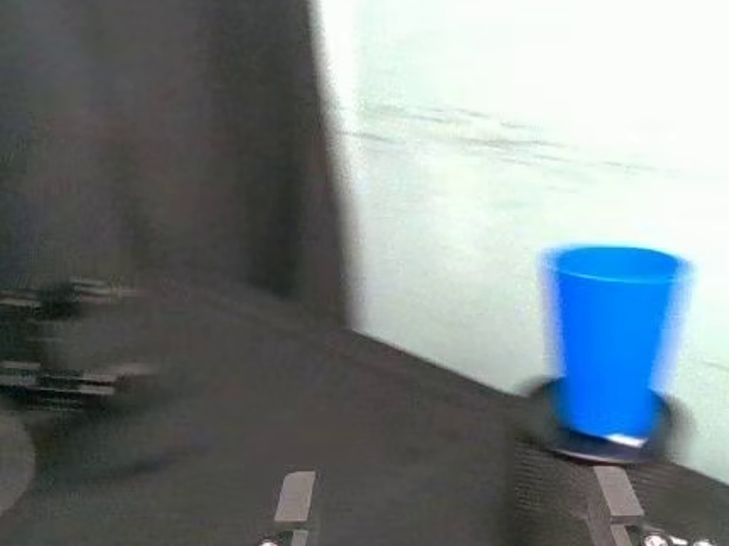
Operator: What's the depth of point [226, 133] in this frame in meters?
Robot: In this image, the depth of point [226, 133] is roughly 0.924 m.
Operator: what is distance of point [356, 231] to the camera
Give it in meters.
Robot: From the lens, point [356, 231] is about 1.086 m away.
Operator: Hey, which is nearer the camera, point [173, 258] or point [358, 323]?
Robot: Checking point [173, 258] against point [358, 323], the one with less depth is point [173, 258].
Operator: Tell me the distance from the camera to point [367, 226]. Give it in meters.
Robot: The range from the camera to point [367, 226] is 1.068 m.
Operator: Please report how much more distance separates the camera from point [316, 295] than from point [183, 536]. Give it in meters.
Robot: Along the optical axis, point [316, 295] is offset behind point [183, 536] by 0.668 m.
Operator: How far is point [358, 323] to point [356, 231] in meters?
Robot: The Euclidean distance from point [358, 323] to point [356, 231] measures 0.163 m.
Operator: Can you measure point [183, 536] to point [226, 133] in meters?
Robot: The vector from point [183, 536] to point [226, 133] has a length of 0.631 m.
